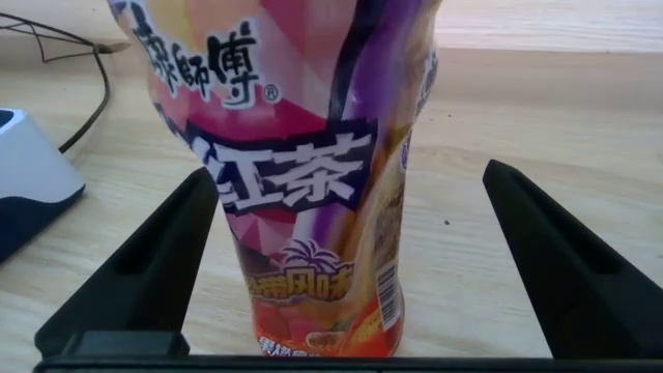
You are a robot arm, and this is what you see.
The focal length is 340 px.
Between the point at (49, 94) and the point at (493, 174), the one lying at greater depth is the point at (49, 94).
Relative to the camera, the point at (443, 335) sits at a depth of 165 mm.
The camera's distance to the point at (247, 324) comes out to 176 mm.
Relative to the camera, the point at (628, 19) sits at a depth of 338 mm.
The distance from the camera to the point at (65, 145) is 289 mm.
The scene depth at the point at (633, 64) is 337 mm.
Measured point to point, the point at (443, 335) and the point at (247, 324) are 99 mm apart.
